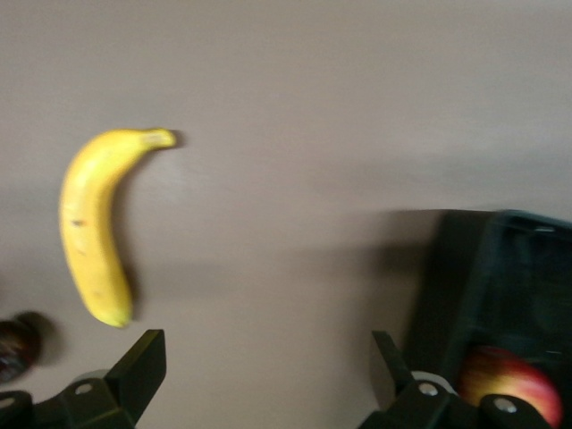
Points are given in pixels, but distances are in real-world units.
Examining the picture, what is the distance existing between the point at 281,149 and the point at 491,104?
198 mm

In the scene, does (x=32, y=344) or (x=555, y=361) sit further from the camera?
(x=555, y=361)

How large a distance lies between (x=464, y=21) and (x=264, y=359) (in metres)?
0.372

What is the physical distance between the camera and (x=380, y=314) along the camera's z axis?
34.5 cm

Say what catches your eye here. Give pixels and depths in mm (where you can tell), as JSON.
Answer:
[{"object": "box", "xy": [500, 286], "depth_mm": 339}, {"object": "whole banana", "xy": [94, 224], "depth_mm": 302}, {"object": "apple", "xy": [509, 389]}, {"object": "dark fruit", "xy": [16, 343], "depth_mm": 311}]

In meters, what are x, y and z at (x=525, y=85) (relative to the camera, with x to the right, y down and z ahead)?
(0.216, -0.122, 0.315)

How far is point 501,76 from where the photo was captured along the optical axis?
314 millimetres

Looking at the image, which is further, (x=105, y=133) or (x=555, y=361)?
(x=555, y=361)

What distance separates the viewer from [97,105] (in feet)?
1.054

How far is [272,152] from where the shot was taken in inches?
12.80

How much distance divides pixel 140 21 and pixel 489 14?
314 millimetres

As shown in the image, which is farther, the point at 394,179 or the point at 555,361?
the point at 555,361

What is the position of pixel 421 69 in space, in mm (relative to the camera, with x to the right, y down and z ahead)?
(121, -136, 314)

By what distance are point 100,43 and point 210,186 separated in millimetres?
163

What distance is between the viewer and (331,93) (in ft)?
1.042

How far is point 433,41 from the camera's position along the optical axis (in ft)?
1.019

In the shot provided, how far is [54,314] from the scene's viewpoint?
349 mm

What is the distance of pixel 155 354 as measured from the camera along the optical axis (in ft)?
0.464
